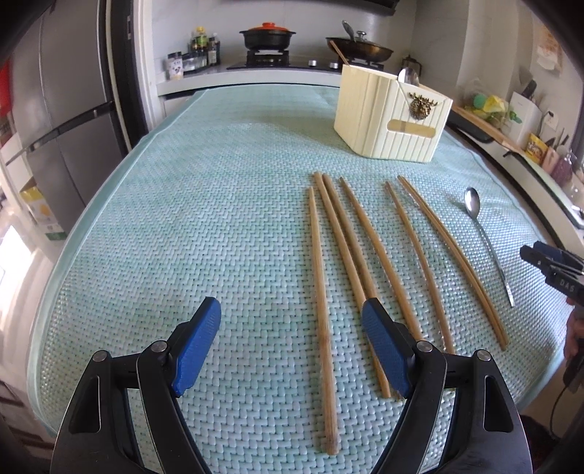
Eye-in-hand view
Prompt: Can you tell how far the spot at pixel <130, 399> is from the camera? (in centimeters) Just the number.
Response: 9.1

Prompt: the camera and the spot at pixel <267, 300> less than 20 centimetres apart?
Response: yep

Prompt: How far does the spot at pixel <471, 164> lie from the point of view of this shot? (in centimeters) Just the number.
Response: 36.7

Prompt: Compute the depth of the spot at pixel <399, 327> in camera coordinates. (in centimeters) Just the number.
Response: 8.4

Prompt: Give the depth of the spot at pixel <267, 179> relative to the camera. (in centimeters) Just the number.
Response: 24.8

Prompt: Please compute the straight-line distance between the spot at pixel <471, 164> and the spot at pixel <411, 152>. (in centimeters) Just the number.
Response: 23.4

